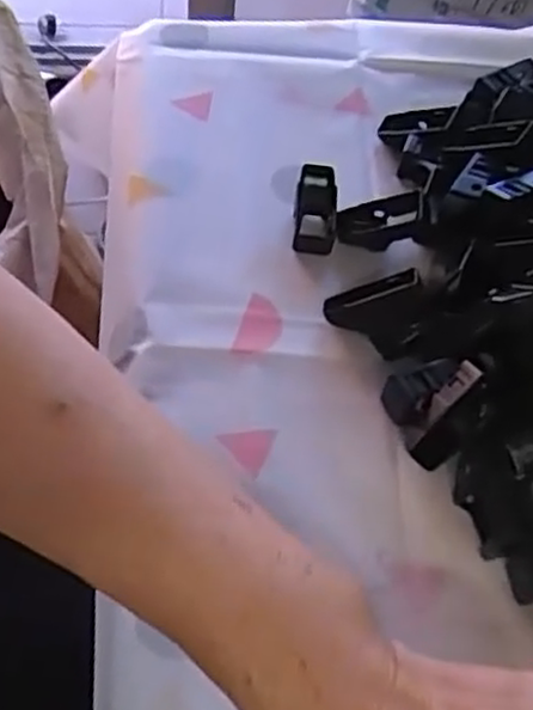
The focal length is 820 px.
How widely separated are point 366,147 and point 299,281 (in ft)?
0.367

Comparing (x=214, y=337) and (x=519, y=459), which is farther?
(x=214, y=337)

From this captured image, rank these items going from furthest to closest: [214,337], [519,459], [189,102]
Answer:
[189,102]
[214,337]
[519,459]

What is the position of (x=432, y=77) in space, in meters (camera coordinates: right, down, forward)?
(0.109, -0.183, 0.527)

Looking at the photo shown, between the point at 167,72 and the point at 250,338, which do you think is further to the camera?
the point at 167,72

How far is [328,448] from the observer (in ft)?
1.269

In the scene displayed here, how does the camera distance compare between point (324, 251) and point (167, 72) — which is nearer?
point (324, 251)

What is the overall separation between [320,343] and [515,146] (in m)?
0.149

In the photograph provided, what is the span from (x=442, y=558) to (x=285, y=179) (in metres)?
0.226

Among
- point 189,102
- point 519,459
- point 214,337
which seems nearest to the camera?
point 519,459

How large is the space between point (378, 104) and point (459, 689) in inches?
14.38

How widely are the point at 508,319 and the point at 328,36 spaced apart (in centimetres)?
26.0

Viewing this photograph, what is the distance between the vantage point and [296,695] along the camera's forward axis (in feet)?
0.809

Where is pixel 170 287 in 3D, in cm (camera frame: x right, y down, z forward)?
(-4.9, -3.5, 42.1)

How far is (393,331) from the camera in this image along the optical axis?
0.407 meters

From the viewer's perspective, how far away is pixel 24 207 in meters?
0.499

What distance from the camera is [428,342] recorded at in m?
0.406

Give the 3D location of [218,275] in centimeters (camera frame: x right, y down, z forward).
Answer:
(-2.5, -4.2, 43.0)

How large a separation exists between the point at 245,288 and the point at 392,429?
0.345ft

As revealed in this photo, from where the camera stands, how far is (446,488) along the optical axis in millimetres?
383

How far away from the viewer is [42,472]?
0.262m

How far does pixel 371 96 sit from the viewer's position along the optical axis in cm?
52.2

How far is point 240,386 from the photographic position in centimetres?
39.7
